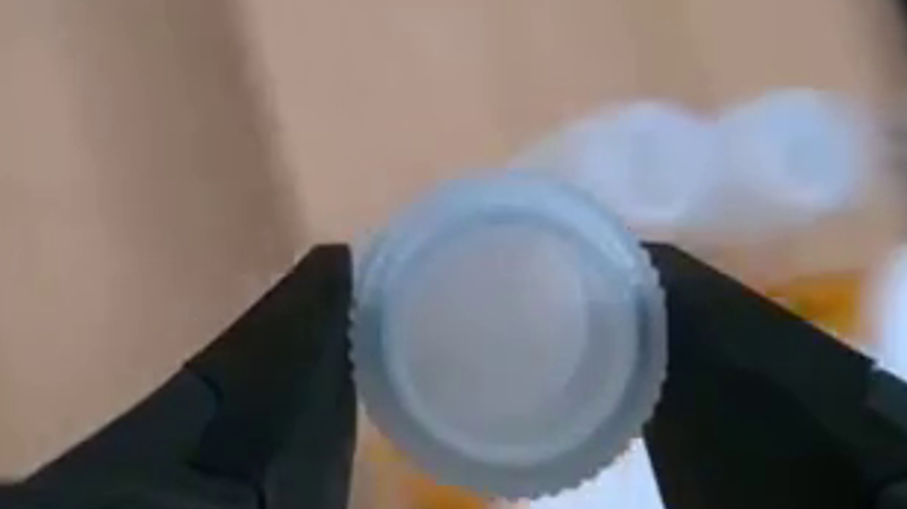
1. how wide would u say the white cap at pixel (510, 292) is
30 millimetres
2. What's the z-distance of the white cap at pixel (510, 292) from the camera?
97 millimetres
